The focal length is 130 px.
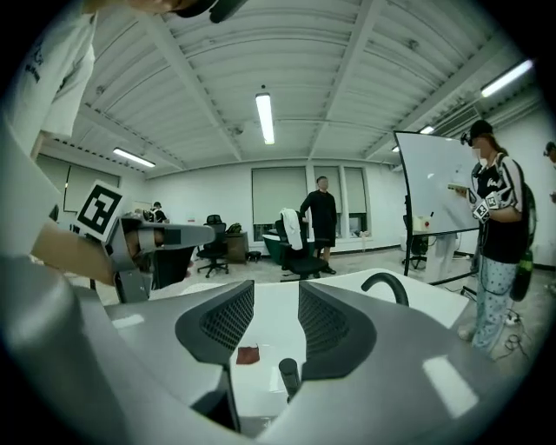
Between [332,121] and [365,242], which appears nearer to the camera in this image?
[332,121]

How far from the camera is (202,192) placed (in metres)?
3.498

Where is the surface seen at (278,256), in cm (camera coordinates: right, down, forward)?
(4.1, 82.2, 267.5)

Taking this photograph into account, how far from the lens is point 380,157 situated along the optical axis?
3.076 meters

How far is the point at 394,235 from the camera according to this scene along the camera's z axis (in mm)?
3162

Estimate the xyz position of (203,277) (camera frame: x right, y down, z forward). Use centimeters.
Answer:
(-131.4, 108.8, 207.5)

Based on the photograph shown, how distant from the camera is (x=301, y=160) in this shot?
347.6 centimetres

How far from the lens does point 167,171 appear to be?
130.62 inches

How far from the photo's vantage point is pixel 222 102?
1.543 m

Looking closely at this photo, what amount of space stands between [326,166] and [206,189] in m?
3.510

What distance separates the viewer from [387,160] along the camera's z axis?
305.8 cm

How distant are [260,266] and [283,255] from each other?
135.1 centimetres

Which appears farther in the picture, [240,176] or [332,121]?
[240,176]

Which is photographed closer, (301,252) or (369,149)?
(301,252)

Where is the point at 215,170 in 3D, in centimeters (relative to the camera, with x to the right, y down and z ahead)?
(-179.2, -136.5, 351.1)

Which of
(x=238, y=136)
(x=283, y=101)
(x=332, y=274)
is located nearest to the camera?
(x=283, y=101)

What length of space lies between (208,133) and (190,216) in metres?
2.387

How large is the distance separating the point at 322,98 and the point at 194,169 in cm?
381.1

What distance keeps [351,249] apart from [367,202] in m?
1.446

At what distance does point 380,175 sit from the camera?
3265 millimetres

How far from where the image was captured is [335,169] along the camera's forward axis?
346.2 cm

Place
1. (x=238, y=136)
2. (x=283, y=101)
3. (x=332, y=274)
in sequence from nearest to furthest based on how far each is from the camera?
1. (x=283, y=101)
2. (x=332, y=274)
3. (x=238, y=136)

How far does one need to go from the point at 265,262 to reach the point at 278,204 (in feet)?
5.018
